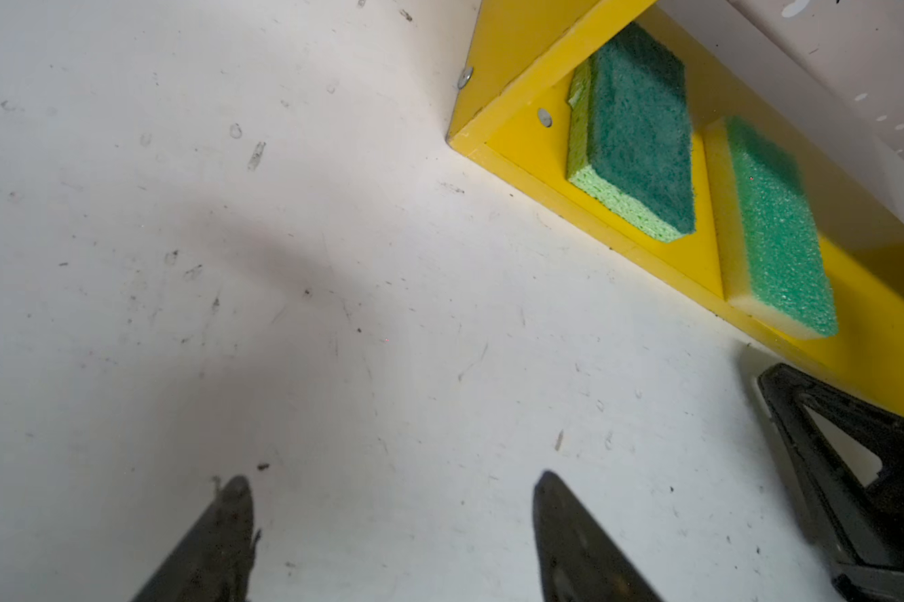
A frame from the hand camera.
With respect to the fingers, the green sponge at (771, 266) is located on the right.
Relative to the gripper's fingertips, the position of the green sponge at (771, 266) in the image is higher.
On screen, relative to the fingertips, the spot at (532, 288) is higher.
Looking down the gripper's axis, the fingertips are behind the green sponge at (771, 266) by 15.0 cm.
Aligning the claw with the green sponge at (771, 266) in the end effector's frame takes 20.6 cm to the right and 3.8 cm down.
